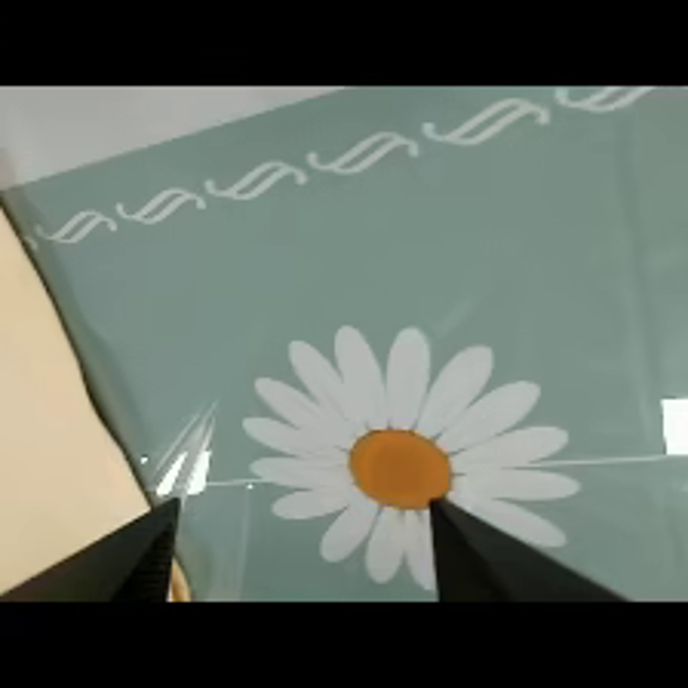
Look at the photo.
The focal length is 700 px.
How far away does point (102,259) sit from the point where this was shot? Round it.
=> 26 cm
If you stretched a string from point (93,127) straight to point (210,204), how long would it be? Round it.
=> 4 cm
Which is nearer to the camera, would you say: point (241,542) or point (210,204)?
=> point (210,204)
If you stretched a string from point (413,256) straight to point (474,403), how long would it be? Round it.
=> 6 cm
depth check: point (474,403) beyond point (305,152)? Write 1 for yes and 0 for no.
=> 1
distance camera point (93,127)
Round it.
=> 23 cm
